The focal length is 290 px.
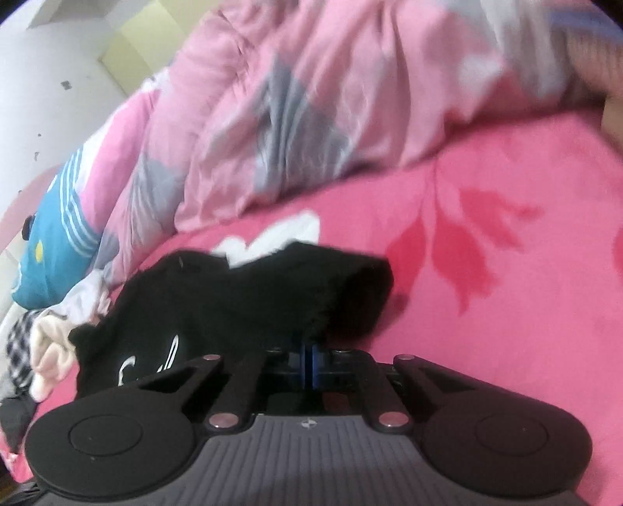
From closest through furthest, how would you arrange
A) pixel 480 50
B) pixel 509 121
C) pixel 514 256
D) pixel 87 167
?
pixel 514 256, pixel 480 50, pixel 509 121, pixel 87 167

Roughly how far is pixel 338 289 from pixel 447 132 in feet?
0.71

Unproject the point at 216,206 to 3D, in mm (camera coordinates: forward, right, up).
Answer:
(391, -134, 87)

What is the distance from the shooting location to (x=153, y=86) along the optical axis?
476 mm

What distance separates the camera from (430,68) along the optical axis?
0.688 feet

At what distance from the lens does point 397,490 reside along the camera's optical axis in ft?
0.12

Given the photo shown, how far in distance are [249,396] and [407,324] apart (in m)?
0.11

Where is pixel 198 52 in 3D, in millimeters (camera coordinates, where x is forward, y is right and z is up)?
(402, -209, 403)

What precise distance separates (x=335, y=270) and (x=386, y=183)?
154mm

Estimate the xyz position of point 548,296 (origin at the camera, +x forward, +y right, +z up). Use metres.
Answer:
(0.116, 0.126, -0.015)

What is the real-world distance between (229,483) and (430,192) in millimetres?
235

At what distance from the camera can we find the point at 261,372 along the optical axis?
0.08 meters

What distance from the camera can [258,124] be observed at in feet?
1.04

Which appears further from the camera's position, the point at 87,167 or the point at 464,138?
the point at 87,167

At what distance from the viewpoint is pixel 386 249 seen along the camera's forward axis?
0.677 ft

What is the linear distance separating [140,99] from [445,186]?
2.059 ft

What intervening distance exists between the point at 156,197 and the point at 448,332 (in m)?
0.51

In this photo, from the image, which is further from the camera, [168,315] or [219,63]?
[219,63]

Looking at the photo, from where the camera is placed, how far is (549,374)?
9.2 centimetres

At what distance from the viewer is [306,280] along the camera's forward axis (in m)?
0.15

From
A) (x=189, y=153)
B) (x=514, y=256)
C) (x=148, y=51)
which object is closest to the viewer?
(x=514, y=256)

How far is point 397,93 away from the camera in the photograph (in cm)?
23.2

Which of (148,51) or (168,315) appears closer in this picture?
(168,315)
